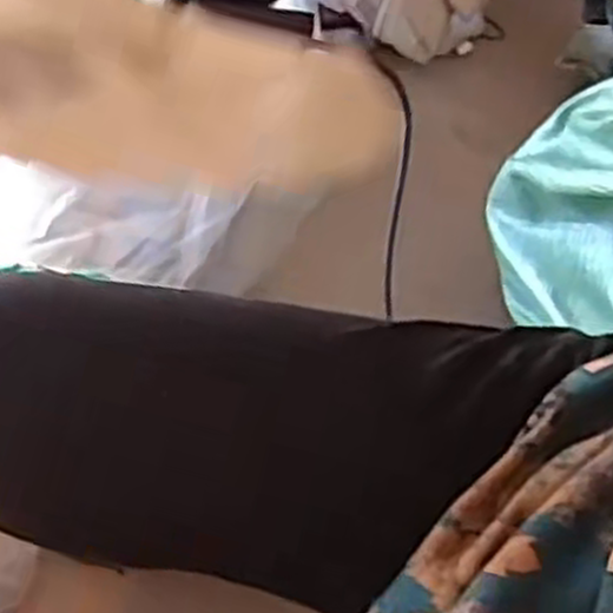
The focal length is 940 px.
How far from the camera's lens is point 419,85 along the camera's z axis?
94.9 centimetres

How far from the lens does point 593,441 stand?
15.92 inches

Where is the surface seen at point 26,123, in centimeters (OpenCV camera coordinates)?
(-9.3, -6.1, 30.3)

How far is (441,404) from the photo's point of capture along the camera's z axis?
42.9 cm

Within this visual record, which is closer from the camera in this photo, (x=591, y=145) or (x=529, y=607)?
(x=529, y=607)

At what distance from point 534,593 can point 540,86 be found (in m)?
0.660

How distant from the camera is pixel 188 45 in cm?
31.9

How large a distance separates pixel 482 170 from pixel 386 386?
1.921 ft

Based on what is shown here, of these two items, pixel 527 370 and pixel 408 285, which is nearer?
pixel 527 370

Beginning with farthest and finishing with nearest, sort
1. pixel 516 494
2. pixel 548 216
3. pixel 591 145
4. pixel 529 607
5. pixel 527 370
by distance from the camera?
pixel 548 216 > pixel 591 145 > pixel 527 370 > pixel 516 494 > pixel 529 607

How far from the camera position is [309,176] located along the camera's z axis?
32.4 cm

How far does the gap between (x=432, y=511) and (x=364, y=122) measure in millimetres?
188

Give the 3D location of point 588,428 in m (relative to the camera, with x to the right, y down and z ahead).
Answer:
(0.118, 0.051, 0.416)

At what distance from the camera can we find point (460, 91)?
3.105ft

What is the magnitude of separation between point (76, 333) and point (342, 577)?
168 millimetres

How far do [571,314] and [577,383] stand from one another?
338 mm

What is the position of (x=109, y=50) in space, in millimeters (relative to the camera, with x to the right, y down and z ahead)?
(-65, -85, 306)

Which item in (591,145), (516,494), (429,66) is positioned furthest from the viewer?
(429,66)

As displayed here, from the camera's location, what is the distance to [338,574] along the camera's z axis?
448 mm

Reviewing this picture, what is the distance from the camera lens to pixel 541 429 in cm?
41.8

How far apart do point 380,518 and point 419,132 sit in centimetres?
60.4

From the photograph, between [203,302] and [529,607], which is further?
[203,302]

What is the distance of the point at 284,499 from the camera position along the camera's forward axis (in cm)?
42.6
